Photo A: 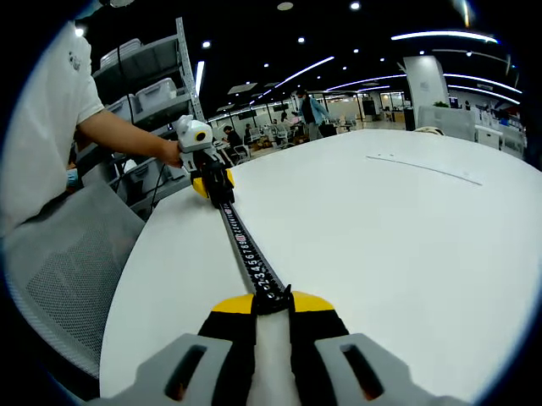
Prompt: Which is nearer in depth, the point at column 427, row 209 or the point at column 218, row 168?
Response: the point at column 427, row 209

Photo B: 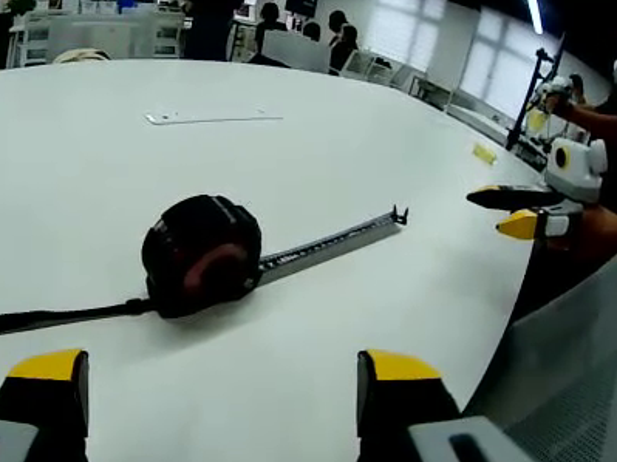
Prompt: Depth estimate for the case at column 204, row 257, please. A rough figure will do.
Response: 19 centimetres

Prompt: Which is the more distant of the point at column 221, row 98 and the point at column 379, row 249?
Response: the point at column 221, row 98

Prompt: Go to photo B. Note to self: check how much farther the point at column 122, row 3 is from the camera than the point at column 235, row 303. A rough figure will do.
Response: 337 centimetres

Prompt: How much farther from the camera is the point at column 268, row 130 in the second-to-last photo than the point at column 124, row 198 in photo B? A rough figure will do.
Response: 504 centimetres

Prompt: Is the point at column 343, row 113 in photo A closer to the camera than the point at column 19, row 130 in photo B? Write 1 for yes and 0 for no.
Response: 0

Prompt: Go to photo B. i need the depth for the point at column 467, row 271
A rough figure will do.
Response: 41 centimetres

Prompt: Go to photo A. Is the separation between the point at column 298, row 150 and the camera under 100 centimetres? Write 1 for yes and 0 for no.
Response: 1

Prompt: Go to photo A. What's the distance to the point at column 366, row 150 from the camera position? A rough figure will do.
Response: 46 centimetres

